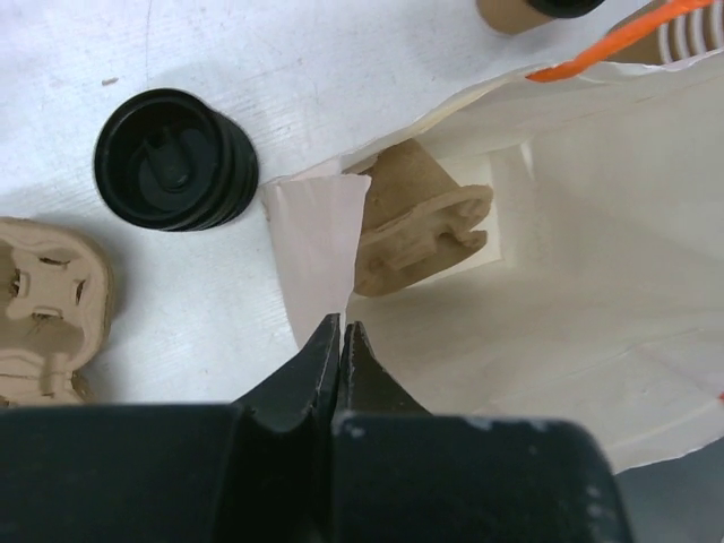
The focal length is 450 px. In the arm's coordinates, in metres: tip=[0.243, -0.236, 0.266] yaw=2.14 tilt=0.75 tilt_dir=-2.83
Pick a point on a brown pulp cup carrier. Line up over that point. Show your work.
Brown pulp cup carrier: pixel (57, 276)
Where the gripper would land: (294, 249)
Gap right in the image ≈ -0.184 m
Gap up in the image ≈ -0.014 m
Image right, in the arm's axes = (cos(yaw), sin(yaw)) = (cos(2.14), sin(2.14)) = (-0.539, 0.842)
Image up, in the arm's axes = (-sin(yaw), cos(yaw)) = (-0.842, -0.539)
Move = gap right × image right + gap up × image up = -0.184 × (-0.539, 0.842) + (-0.014) × (-0.842, -0.539) = (0.111, -0.147) m
New position = tip + move = (0.243, -0.236) + (0.111, -0.147) = (0.354, -0.383) m
Length of the move = √(0.111² + (-0.147)²) = 0.184 m
Lined up before moving (within 0.02 m)? 0.184 ≥ 0.02, so no
